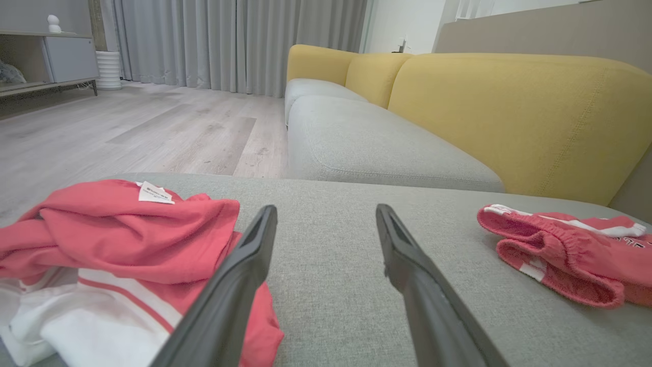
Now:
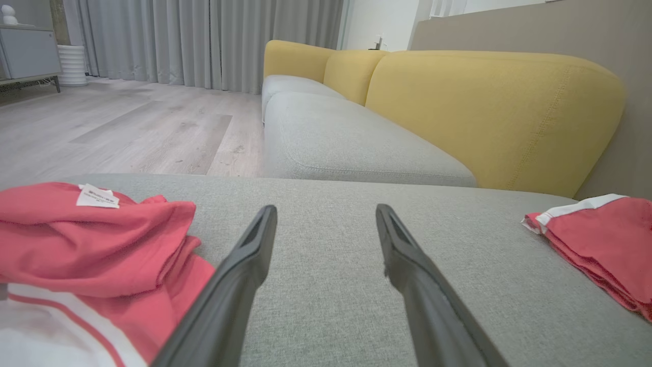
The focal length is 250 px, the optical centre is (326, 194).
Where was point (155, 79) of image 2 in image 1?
[183, 83]
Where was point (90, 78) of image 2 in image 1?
[124, 82]
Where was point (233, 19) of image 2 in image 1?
[258, 25]
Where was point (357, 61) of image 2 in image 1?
[381, 65]
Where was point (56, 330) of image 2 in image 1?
[122, 311]
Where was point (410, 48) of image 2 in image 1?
[435, 50]
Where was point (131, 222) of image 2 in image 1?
[188, 217]
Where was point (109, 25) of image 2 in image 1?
[142, 32]
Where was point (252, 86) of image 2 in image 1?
[276, 89]
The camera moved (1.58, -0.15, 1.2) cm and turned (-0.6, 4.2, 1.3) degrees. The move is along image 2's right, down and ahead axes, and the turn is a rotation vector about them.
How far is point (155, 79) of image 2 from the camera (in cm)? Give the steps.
In image 1: (183, 83)
Lens distortion: small
Without the rotation = (183, 83) rotated by (0.6, -4.2, -1.3) degrees = (154, 78)
Disparity in x = 154 − 155 = -1 px, too small to triangulate
Estimated depth ≈ 296.5 cm
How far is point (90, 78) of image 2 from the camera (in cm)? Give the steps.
In image 1: (124, 82)
Lens distortion: too large to triangulate
Estimated depth ≈ 266.0 cm
